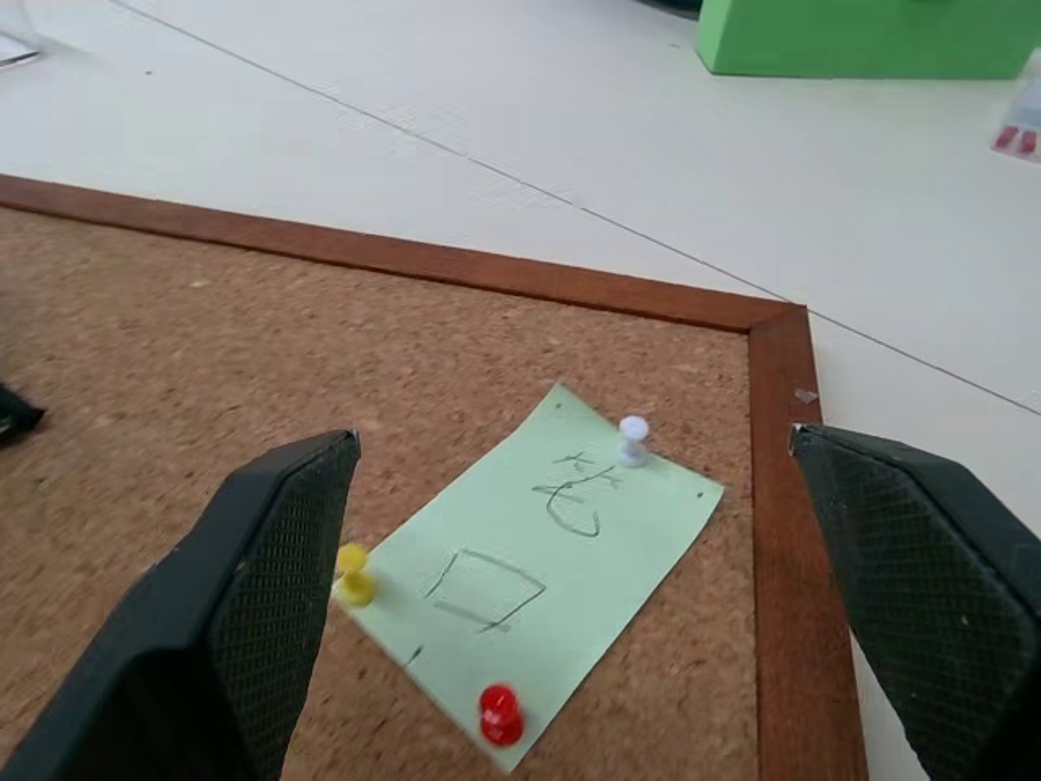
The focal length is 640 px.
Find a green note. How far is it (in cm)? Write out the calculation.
Location: (545, 570)
Edge pixels: (441, 492), (620, 634)
Span in the image = sqrt((620 - 441)^2 + (634 - 492)^2) = 228 px
Real span ≈ 5.0 cm
Depth = focal length * real span / span in the image = 640 * 5.0 / 228 = 14.0 cm
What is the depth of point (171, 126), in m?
0.30
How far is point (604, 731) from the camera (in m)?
0.11
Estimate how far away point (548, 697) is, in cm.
11.6
